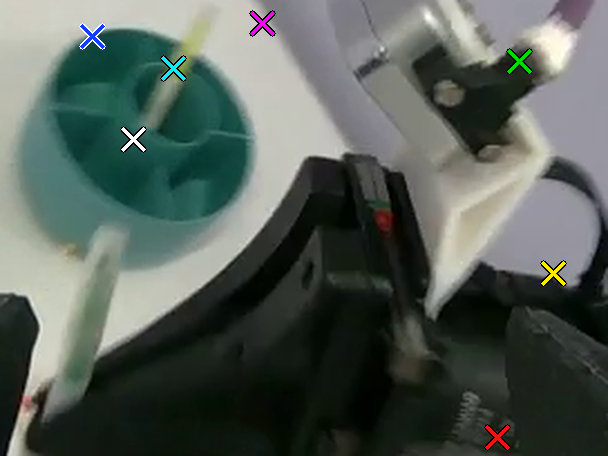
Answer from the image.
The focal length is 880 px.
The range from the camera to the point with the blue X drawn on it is 0.586 m.
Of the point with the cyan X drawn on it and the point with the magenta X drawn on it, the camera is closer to the point with the cyan X drawn on it.
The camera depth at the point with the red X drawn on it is 0.239 m.
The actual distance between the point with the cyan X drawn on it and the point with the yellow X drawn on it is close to 0.388 m.
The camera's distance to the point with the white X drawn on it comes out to 0.555 m.
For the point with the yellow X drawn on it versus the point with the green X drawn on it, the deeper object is the point with the yellow X drawn on it.
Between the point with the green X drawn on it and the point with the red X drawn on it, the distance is 0.107 m.
